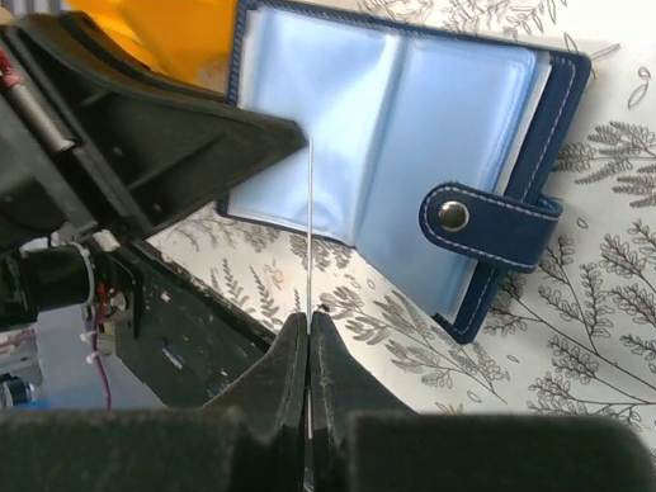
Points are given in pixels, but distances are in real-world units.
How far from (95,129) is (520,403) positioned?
0.21 meters

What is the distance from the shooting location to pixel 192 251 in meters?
0.36

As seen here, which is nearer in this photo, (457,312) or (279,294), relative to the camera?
(457,312)

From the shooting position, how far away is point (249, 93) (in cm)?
21.7

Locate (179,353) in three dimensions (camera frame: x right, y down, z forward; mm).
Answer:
(-123, 89, 408)

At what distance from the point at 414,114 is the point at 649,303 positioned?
0.11m

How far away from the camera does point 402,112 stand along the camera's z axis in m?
0.20

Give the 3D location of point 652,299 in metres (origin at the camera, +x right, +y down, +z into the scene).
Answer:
(0.105, 0.018, 0.162)

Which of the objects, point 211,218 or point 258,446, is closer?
point 258,446

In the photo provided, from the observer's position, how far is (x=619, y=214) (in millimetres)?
166

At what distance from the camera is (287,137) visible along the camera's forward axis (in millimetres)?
218

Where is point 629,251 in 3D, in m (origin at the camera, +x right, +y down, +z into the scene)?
(0.099, 0.002, 0.165)

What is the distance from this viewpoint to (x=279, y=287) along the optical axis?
0.30m

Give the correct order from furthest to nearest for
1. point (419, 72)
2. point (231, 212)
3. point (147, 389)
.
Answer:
point (147, 389), point (231, 212), point (419, 72)

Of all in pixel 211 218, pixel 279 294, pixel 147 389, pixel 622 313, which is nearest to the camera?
pixel 622 313

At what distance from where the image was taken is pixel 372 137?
8.49 inches

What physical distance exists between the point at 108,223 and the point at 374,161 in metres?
0.12

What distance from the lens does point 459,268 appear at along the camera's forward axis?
6.97 inches

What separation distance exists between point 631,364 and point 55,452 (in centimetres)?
18.6

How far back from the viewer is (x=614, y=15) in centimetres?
15.9

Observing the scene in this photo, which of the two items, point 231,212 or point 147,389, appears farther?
point 147,389

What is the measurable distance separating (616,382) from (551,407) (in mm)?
27
